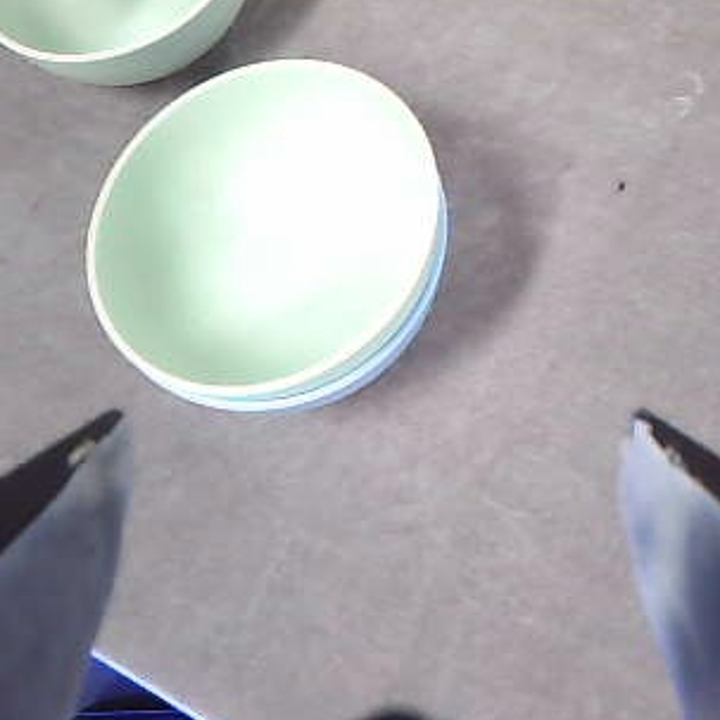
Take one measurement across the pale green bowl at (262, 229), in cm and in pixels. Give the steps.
Actual size ≈ 13.5 cm
Opposite edges: (94, 299), (433, 163)
Size in pixels = √((433 - 94)² + (299 - 163)²) = 365 px
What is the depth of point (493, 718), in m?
0.37
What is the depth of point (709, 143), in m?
0.44
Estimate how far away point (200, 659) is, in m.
0.39
